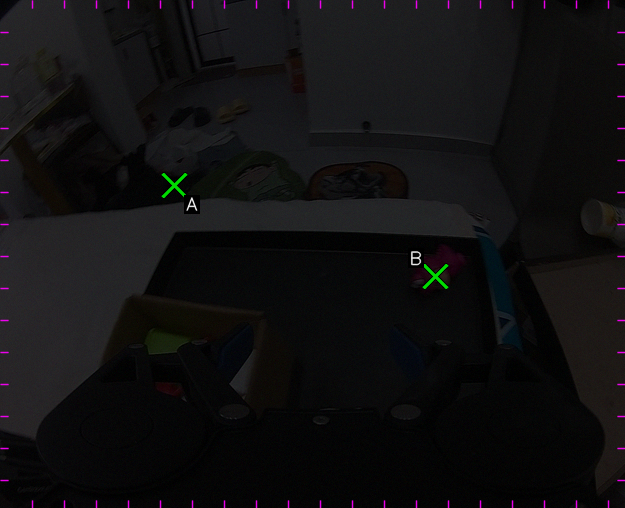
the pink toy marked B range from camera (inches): 12
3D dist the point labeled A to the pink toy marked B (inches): 47
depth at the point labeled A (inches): 45
